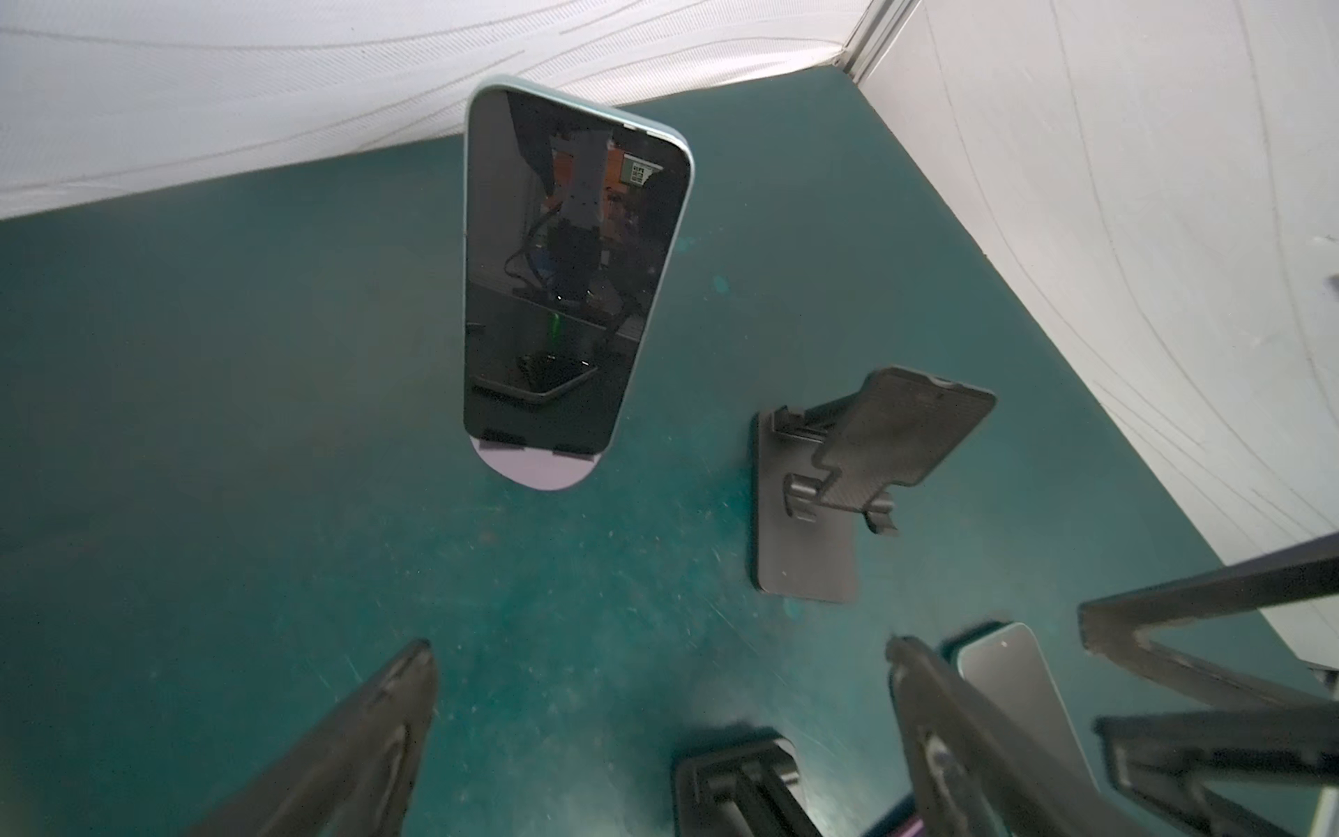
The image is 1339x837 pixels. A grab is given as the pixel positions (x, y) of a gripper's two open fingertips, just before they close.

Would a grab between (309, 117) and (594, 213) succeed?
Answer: No

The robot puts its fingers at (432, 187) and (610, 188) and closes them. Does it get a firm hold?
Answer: No

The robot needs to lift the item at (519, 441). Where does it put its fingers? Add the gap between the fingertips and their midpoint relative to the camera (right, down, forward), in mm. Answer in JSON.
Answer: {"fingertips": [[442, 151], [700, 223]], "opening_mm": 89, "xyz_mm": [-29, -69, 164]}

